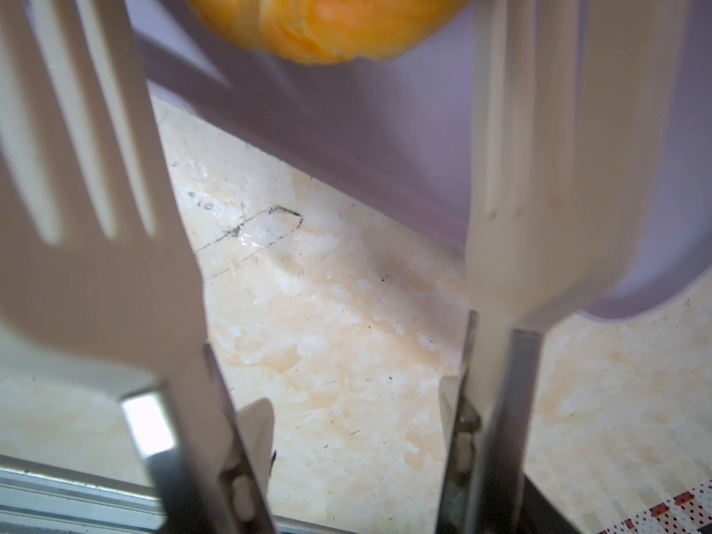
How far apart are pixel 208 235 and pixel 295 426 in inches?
4.78

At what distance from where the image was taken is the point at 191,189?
105mm

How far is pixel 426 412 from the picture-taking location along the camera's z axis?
0.188 m

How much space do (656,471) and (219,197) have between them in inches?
16.79

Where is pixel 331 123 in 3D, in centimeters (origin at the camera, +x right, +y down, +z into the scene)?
(-0.8, -4.3, 9.6)

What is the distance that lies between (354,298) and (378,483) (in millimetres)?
168

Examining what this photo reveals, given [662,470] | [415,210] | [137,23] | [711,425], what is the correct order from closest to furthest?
[137,23]
[415,210]
[711,425]
[662,470]

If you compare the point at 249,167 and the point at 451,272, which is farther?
the point at 451,272

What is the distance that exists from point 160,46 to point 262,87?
2.7 centimetres

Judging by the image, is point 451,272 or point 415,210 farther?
point 451,272

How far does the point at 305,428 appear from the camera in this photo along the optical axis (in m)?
0.183

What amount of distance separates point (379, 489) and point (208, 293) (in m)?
0.201

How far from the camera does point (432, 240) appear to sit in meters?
0.126

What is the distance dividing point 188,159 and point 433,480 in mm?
261

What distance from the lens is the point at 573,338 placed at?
0.554ft

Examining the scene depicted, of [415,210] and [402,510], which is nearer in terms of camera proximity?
[415,210]

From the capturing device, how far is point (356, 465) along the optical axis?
0.211 metres

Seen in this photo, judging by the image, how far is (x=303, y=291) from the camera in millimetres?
132

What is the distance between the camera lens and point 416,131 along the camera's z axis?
10.0 centimetres

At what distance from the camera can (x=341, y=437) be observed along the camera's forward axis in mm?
192

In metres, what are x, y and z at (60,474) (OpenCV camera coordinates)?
(-0.173, 0.113, 0.180)

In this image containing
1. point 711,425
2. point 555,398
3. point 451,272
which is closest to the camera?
point 451,272

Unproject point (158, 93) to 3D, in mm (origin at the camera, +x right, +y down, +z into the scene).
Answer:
(-53, -44, 80)
